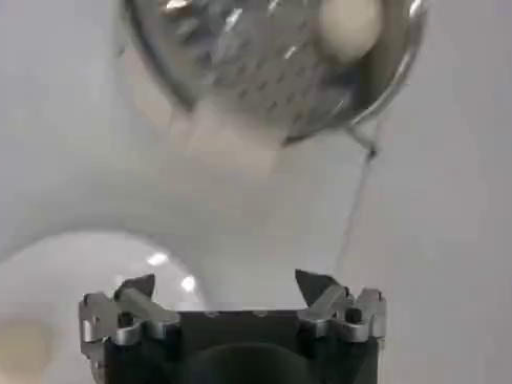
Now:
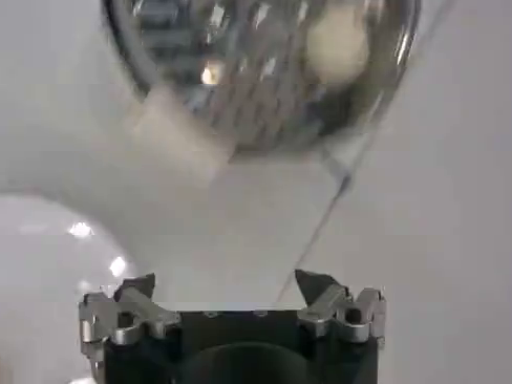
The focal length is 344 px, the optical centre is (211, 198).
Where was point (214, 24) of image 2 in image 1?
[233, 25]
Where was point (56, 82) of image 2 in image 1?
[85, 118]
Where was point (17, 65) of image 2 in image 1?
[46, 111]
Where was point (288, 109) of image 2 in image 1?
[316, 90]
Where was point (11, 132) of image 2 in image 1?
[54, 176]
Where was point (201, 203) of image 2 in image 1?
[244, 202]
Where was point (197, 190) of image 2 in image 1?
[237, 191]
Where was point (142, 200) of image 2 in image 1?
[189, 213]
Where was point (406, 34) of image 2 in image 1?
out of view
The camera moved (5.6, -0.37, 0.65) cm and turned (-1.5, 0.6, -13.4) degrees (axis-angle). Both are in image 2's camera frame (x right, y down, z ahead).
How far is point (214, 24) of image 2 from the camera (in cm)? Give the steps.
Same point in image 1: (233, 25)
Lens distortion: small
With the camera's turn undone = (233, 25) rotated by (1.5, -0.6, 13.4) degrees = (271, 23)
Disparity in x = 271 − 214 = 57 px
Pixels from centre = 271 − 211 = 60 px
Depth = (focal length × move right − pixels from centre × move ahead) ÷ disparity = (344 × 5.6 − 60 × 0.65) ÷ 57 = (1926.4 − 39) ÷ 57 = 1887.4 ÷ 57 = 33.1 cm
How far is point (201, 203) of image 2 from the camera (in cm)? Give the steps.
Same point in image 1: (244, 202)
Lens distortion: small
With the camera's turn undone = (244, 202) rotated by (1.5, -0.6, 13.4) degrees = (240, 200)
Disparity in x = 240 − 201 = 39 px
Pixels from centre = 240 − 211 = 29 px
Depth = (focal length × move right − pixels from centre × move ahead) ÷ disparity = (344 × 5.6 − 29 × 0.65) ÷ 39 = (1926.4 − 18.85) ÷ 39 = 1907.55 ÷ 39 = 48.9 cm
